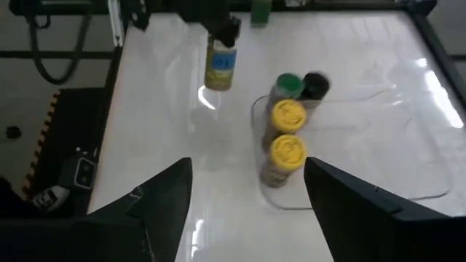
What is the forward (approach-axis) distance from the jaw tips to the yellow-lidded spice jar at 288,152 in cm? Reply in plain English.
Close to 18.9 centimetres.
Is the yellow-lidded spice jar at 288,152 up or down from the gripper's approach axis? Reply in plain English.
Move the gripper down.
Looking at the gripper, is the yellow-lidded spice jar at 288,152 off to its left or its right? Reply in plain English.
It's right for the yellow-lidded spice jar at 288,152.
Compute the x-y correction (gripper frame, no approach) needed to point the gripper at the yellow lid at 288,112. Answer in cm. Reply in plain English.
The gripper should go 7.1 centimetres to the right and 4.0 centimetres down.
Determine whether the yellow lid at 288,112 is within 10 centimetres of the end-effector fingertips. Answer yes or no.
no
